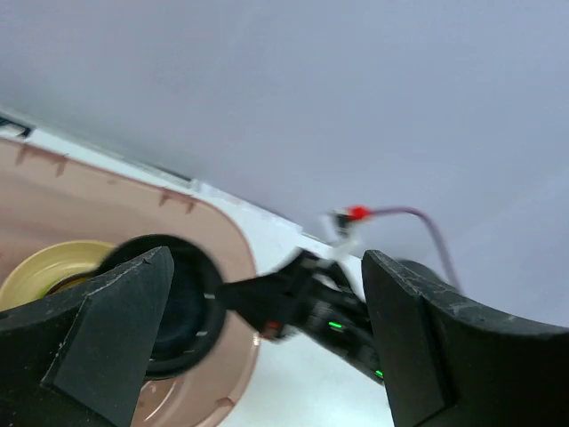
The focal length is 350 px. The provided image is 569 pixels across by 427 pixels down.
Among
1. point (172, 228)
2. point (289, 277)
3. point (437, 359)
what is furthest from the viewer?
point (172, 228)

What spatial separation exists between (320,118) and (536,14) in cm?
39.7

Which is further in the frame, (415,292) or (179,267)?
(179,267)

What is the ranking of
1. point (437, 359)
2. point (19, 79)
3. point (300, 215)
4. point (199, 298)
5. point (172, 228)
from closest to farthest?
point (437, 359) → point (199, 298) → point (172, 228) → point (19, 79) → point (300, 215)

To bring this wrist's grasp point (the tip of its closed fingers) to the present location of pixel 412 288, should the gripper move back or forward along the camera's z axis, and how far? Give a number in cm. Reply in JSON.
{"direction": "back", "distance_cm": 5.2}

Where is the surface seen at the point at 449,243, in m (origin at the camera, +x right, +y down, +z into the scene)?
(0.512, 0.079, 1.035)

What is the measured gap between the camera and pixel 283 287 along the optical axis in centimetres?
35.7

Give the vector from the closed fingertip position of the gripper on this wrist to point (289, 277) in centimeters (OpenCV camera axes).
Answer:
(1.7, 4.5, 20.7)

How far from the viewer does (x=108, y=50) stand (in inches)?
22.65

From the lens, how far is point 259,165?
2.591ft

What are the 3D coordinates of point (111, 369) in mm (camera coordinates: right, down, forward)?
(-48, 44, 99)

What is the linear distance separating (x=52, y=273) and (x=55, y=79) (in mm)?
369

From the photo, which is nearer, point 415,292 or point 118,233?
point 415,292

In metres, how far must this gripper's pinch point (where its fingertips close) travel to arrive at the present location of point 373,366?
0.227

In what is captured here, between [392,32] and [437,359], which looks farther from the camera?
[392,32]

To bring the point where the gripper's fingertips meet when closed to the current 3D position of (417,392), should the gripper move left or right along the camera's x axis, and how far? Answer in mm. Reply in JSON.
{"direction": "right", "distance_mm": 41}

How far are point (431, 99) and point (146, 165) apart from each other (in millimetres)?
604

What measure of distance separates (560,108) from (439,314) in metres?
0.890

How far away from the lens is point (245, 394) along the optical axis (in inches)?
22.00

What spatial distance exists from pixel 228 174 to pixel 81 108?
1.040 feet

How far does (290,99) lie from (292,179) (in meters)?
0.211

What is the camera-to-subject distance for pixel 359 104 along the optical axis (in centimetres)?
69.0

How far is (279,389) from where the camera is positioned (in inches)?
23.71

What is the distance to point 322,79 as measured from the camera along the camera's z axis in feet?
2.116

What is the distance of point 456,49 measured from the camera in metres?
0.619

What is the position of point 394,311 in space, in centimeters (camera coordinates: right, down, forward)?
(3.6, 2.9, 10.7)

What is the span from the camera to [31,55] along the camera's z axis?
0.570m
